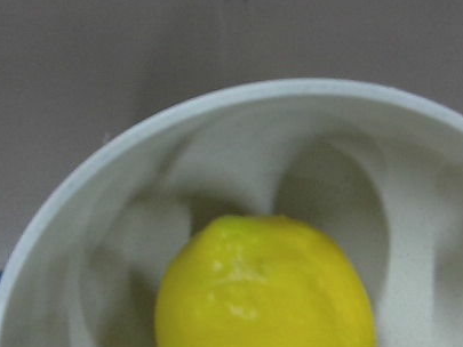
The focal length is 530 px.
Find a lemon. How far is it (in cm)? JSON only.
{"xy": [266, 324], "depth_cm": 13.8}
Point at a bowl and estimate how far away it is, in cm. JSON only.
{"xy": [460, 242], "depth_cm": 16.8}
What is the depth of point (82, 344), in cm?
16.5
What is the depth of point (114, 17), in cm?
17.2
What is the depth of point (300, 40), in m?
0.177
